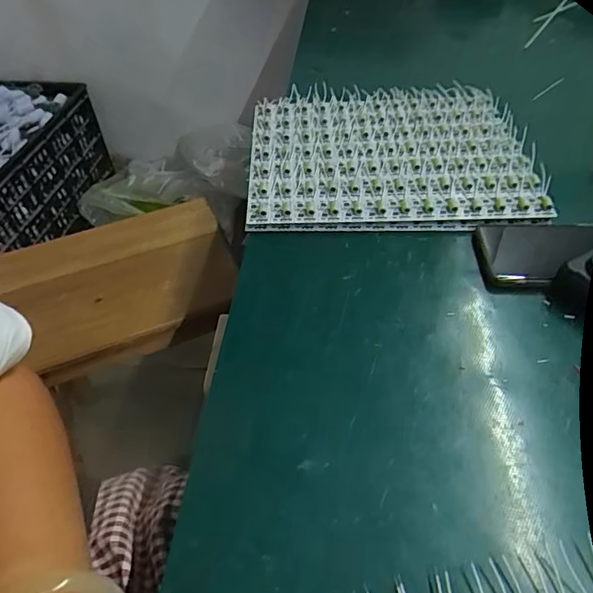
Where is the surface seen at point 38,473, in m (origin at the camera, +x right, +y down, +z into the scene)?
(-0.132, 0.091, 0.255)

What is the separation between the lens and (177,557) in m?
0.283

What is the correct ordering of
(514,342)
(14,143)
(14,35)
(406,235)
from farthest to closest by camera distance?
(14,35)
(14,143)
(406,235)
(514,342)

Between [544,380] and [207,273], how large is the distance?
19.13 inches

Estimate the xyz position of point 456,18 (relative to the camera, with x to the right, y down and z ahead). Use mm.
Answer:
(264, -460, 826)

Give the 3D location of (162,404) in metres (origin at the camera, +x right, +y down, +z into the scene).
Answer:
(-0.323, 0.260, 1.204)

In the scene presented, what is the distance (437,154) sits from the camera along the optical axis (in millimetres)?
528

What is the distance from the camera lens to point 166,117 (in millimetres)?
1442

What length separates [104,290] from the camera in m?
0.735

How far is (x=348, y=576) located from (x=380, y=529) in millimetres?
32

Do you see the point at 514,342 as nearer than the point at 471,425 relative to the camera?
No

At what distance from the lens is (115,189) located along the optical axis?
1.498m

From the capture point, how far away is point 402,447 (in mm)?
327

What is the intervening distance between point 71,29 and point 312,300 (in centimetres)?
127.5

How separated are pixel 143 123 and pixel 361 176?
1.162 meters

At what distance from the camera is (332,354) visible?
37.9 centimetres

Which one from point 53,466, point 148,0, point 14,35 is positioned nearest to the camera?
point 53,466

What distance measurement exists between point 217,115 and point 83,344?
36.09 inches

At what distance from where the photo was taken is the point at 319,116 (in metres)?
0.598

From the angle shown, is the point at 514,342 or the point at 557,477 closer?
the point at 557,477

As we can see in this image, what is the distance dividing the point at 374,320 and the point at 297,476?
0.453 ft

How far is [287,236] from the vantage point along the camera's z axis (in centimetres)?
47.3

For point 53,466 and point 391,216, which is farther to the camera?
point 391,216
